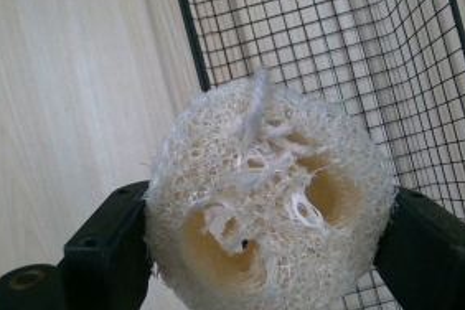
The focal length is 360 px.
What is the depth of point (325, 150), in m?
0.067
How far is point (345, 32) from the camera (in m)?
0.275
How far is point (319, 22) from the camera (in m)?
0.276
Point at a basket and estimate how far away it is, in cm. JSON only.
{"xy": [356, 42], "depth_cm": 27.5}
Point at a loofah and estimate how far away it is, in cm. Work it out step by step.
Pixel: (271, 192)
Edges: (157, 160), (372, 257)
Apparent span = √((372 - 157)² + (257 - 160)²) = 236 px
Real span ≈ 5.0 cm
Depth = focal length · real span / apparent span = 360 · 5.0 / 236 = 7.6 cm
